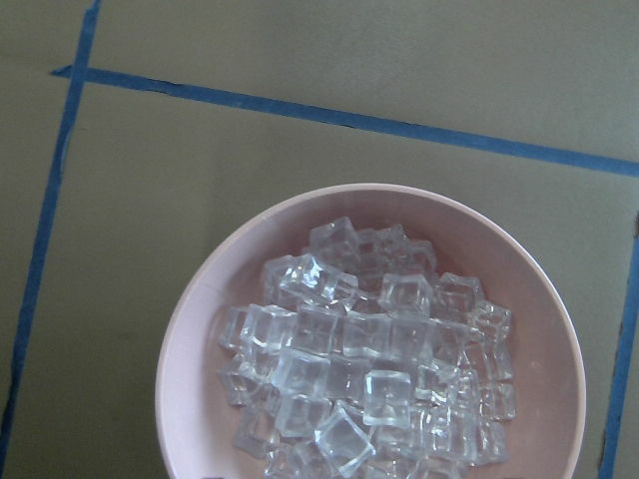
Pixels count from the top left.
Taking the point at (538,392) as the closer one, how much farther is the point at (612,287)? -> The point at (612,287) is 7.1cm farther back.
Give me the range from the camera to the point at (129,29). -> The depth is 32.3cm.
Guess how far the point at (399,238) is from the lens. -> Its depth is about 27.2cm.
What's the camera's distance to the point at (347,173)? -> 31.9cm or so.
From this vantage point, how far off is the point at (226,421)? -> Approximately 27.4cm.
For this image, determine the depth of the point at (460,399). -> Its depth is about 26.0cm.
